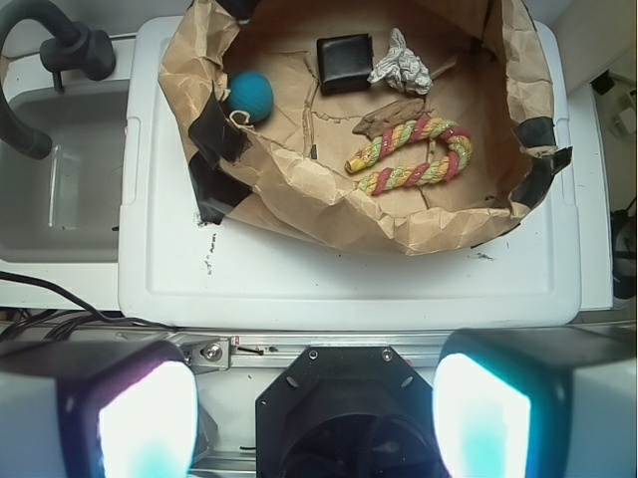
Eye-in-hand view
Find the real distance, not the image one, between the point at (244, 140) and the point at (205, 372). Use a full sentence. distance from the point at (244, 140) to the point at (205, 372) is roughly 0.202 metres
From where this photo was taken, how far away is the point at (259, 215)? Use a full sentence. The depth of the point at (259, 215) is 0.237 metres.
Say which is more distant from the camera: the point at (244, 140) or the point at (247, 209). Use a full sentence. Between the point at (244, 140) and the point at (247, 209), the greater distance from the camera belongs to the point at (247, 209).
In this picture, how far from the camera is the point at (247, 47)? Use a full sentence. The distance between the camera and the point at (247, 47) comes out to 0.289 metres.
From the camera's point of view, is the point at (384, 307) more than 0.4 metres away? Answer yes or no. No
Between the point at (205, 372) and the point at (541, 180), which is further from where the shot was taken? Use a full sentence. Of the point at (541, 180) and the point at (205, 372), the camera is farther from the point at (205, 372).
